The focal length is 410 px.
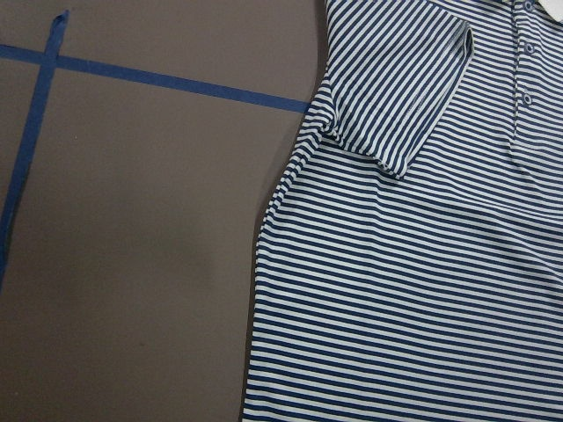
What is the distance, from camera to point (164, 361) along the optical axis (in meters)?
0.269

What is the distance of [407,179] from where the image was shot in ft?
1.084

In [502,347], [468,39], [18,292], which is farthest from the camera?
[468,39]

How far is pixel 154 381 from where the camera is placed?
0.266 m

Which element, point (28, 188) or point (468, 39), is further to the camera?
point (468, 39)

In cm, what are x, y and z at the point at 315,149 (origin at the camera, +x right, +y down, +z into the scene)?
(2.6, -4.9, 31.3)

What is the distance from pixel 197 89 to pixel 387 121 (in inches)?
6.00

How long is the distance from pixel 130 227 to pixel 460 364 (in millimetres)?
262

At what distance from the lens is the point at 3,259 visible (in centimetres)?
26.2

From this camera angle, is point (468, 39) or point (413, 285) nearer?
point (413, 285)

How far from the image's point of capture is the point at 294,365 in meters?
0.284

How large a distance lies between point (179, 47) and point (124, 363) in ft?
0.762

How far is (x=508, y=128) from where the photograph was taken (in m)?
0.358

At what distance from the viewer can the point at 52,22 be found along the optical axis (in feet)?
0.981

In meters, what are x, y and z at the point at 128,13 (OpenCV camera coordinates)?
(-0.117, -0.153, 0.312)

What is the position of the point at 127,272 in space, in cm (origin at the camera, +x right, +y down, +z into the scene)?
(-10.4, 4.0, 27.5)

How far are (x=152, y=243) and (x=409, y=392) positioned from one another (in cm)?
21.3

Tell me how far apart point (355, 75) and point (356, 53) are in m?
0.018

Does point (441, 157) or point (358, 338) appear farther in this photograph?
point (441, 157)

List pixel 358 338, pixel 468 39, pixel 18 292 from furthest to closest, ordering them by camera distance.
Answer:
pixel 468 39
pixel 358 338
pixel 18 292

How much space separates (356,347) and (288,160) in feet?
0.485

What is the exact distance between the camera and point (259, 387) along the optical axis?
0.277 meters

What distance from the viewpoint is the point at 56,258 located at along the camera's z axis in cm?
26.8
